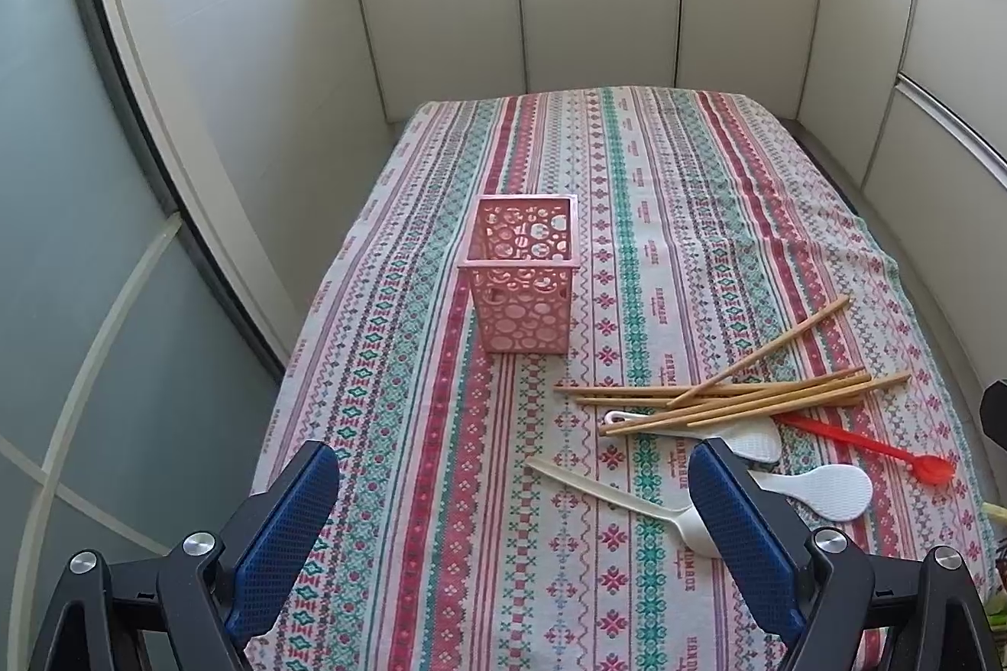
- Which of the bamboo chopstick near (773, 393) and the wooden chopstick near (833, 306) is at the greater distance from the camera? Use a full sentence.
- Of the bamboo chopstick near (773, 393) and the wooden chopstick near (833, 306), the camera is farther from the wooden chopstick.
